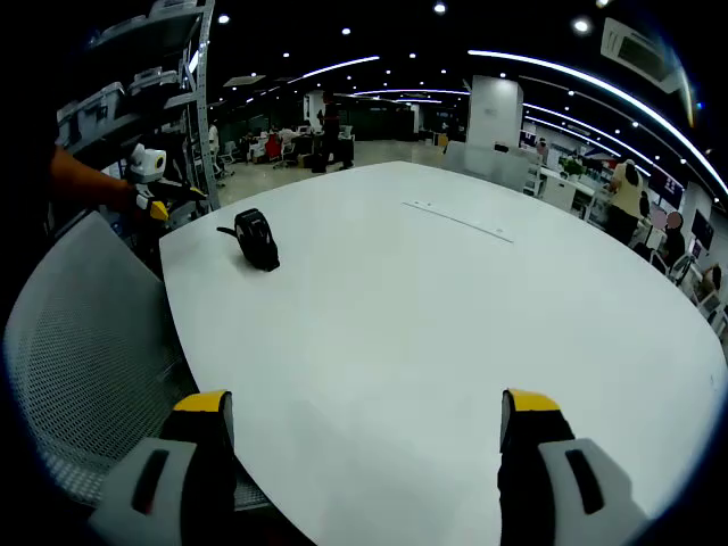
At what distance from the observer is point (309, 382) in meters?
0.217

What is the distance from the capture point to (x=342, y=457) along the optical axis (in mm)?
159

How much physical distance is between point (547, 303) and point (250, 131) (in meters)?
6.975

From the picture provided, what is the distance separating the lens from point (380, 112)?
17.336ft

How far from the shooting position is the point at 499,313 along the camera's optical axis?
29.3 centimetres

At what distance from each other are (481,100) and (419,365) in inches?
251.98

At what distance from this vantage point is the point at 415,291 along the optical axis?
32.8 cm

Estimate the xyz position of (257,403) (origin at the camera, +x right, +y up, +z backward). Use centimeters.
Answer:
(-10.7, -11.8, -19.3)

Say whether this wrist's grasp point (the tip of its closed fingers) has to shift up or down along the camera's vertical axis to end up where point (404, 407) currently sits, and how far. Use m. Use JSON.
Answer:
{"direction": "down", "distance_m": 0.055}

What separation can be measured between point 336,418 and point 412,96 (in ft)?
23.584

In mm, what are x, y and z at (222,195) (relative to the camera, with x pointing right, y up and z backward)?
(-2384, 1414, -3240)

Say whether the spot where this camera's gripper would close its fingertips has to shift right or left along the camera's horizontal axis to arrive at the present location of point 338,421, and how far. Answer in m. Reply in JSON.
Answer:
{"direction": "left", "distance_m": 0.030}

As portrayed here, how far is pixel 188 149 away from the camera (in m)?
1.053

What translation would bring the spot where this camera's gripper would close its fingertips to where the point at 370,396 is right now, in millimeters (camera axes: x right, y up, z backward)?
(-2, -46, -82)

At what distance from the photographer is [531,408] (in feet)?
0.207

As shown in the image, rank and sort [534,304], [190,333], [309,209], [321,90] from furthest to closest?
1. [321,90]
2. [309,209]
3. [534,304]
4. [190,333]

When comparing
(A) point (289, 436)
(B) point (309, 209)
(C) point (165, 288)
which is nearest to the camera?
(A) point (289, 436)

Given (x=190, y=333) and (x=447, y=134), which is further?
(x=447, y=134)

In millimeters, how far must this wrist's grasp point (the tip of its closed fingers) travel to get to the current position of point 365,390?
97

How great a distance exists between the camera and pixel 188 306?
11.52 inches

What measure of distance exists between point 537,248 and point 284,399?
564 mm

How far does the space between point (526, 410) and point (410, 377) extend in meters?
0.169

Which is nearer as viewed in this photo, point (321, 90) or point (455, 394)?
point (455, 394)

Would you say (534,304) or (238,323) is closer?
(238,323)

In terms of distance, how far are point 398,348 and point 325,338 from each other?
8.2 centimetres

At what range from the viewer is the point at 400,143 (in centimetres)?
533.7

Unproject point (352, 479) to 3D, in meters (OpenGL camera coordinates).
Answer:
(-0.013, -0.158, -0.143)
